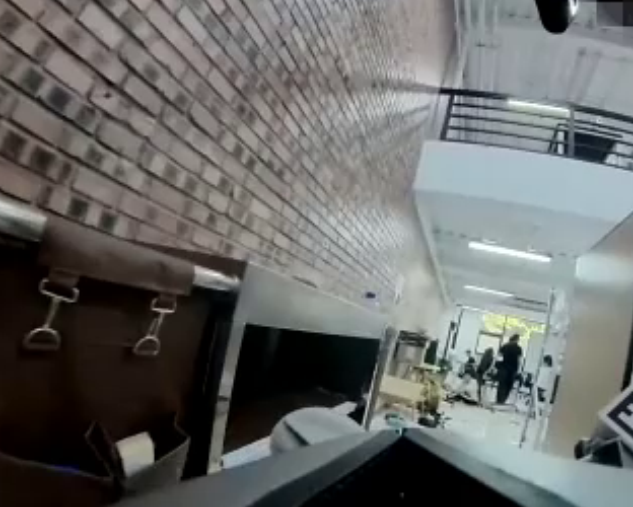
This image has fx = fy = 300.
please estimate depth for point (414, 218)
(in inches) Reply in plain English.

Looking through the camera, point (414, 218) is about 130.5 inches away.

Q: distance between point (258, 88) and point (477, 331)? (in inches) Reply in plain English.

The distance from point (258, 88) to point (477, 331) is 200.8 inches.

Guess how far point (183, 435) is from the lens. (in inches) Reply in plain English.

The distance from the camera to point (183, 435) is 12.3 inches.

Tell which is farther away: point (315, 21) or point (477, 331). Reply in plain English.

Comparing point (315, 21) with point (477, 331), the object at greater depth is point (477, 331).

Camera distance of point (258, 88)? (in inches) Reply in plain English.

Point (258, 88) has a depth from the camera of 40.7 inches.

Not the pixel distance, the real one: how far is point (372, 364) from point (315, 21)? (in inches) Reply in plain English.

Going straight from point (372, 364) to point (315, 21) covers 55.9 inches.

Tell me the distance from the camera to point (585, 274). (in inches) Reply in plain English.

From the viewpoint of this photo, point (585, 274) is 56.0 inches away.

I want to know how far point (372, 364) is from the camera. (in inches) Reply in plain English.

The image puts point (372, 364) at a depth of 40.3 inches.

